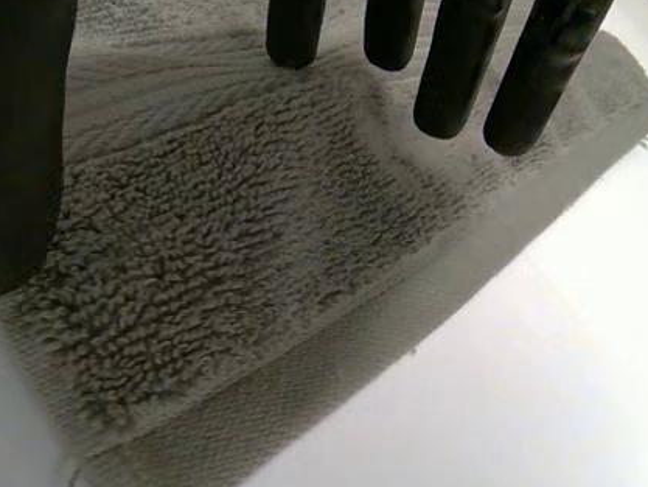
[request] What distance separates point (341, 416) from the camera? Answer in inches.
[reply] About 5.0 inches.
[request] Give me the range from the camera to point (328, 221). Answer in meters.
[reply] Approximately 0.150 meters.
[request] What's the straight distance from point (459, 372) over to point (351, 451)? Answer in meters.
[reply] It's about 0.043 meters.
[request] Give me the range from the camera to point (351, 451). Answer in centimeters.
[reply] I'd say 12.4 centimeters.
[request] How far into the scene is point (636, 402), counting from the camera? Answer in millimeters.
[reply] Around 195 millimeters.
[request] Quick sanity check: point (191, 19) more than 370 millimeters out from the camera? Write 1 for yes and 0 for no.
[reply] 0
